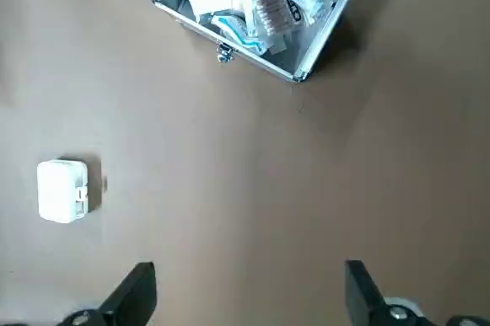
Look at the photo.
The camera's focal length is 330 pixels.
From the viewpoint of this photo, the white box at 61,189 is 0.580 meters away.
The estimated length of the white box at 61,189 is 0.115 meters.
